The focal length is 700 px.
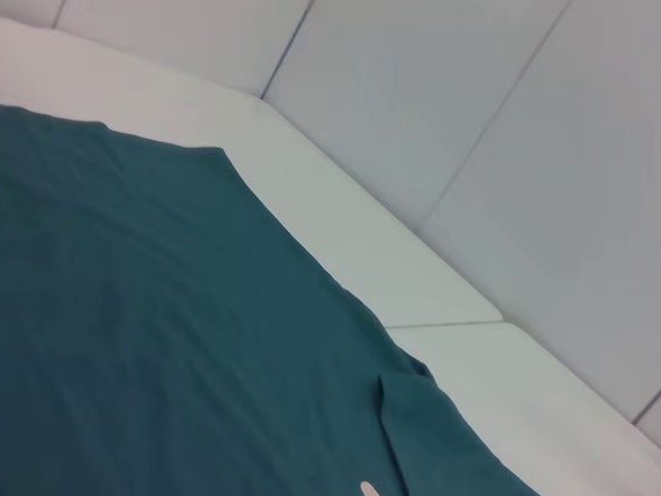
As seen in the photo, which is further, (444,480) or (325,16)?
(325,16)

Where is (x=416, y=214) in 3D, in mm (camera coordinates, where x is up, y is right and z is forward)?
(50, 127, 1038)

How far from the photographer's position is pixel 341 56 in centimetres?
114.0

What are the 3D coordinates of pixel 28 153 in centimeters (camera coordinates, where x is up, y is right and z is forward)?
(7.8, -24.9, 58.9)

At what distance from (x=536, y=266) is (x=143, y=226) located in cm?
54.1

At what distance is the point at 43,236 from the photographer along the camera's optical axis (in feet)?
1.63

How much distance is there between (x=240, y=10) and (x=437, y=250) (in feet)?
1.55

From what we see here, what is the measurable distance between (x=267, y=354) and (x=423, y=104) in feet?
2.04

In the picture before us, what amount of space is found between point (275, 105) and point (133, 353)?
840 mm

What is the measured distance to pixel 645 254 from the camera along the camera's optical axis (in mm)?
840

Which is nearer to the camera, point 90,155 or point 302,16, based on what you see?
point 90,155

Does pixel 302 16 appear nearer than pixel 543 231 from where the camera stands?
No

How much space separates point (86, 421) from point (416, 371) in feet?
1.05

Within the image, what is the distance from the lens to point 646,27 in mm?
855

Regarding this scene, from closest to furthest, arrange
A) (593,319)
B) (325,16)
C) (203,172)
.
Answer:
(203,172) → (593,319) → (325,16)

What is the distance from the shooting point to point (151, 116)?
33.64 inches

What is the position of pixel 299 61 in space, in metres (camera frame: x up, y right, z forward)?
(0.312, -0.051, 1.192)

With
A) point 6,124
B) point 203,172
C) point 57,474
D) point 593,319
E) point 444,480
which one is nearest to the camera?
point 57,474

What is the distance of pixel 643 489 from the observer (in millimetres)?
687

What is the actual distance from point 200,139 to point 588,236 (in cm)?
49.8

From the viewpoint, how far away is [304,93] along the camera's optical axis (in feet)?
3.88

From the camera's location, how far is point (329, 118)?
1.15 meters

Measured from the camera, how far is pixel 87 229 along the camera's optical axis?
0.54 m
